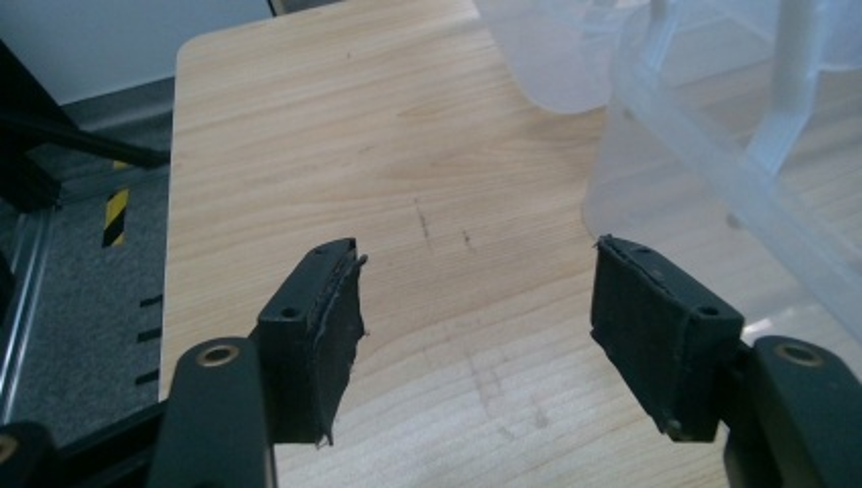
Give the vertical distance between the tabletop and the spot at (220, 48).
It's 0.000 meters up.
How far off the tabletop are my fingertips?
I'd estimate 0.107 meters.
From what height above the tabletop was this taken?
It's 0.205 meters up.
